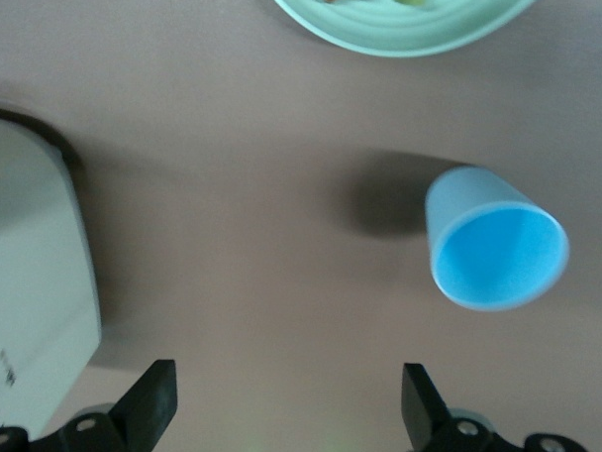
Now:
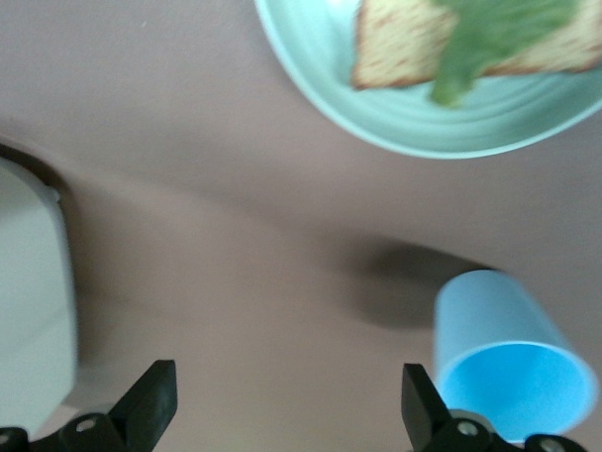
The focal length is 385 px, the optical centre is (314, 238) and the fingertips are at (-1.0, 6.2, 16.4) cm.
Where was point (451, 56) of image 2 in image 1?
out of view
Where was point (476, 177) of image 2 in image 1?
[447, 77]
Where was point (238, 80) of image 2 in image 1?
[218, 10]
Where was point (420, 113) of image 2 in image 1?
[389, 19]
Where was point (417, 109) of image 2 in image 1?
[386, 16]
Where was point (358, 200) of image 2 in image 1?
[343, 117]
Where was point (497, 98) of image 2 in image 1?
out of view
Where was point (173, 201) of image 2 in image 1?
[172, 144]
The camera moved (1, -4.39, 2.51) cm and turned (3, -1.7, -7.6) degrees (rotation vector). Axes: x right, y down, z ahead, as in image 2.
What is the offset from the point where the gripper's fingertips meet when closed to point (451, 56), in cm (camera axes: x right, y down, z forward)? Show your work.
In image 1: out of view, so can't triangulate
Depth by eye ≈ 17.1 cm
Right of the camera ≈ 6.2 cm
Down from the camera ≈ -8.2 cm
Offset = (right, down, depth) - fingertips = (6.2, -8.2, 17.1) - (-1.0, 6.2, 16.4) = (7.2, -14.4, 0.7) cm
Is that point where the fingertips would close? no
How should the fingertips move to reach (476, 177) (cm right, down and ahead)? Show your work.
In image 1: (447, 77)
Lens distortion: small
Without the rotation = (447, 77) rotated by (-3, 1.7, 7.6) degrees = (476, 118)
Parallax in y = 118 - 177 = -59 px
Pixels from centre = 118 - 238 = -120 px
Depth = (focal length × move down - pixels from centre × move ahead) / parallax = (385 × (-4.39) - (-120) × 2.51) / (-59) = (-1690.15 - (-301.2)) / (-59) = -1388.95 / (-59) = 23.5 cm
Right of the camera = (x - centre x) × depth / focal length = (476 - 314) × 23.5 / 385 = 9.9 cm
Down from the camera = (y - centre y) × depth / focal length = (177 - 238) × 23.5 / 385 = -3.7 cm
Offset = (right, down, depth) - fingertips = (9.9, -3.7, 23.5) - (-1.0, 6.2, 16.4) = (10.9, -9.9, 7.1) cm
Is that point where the fingertips would close? no
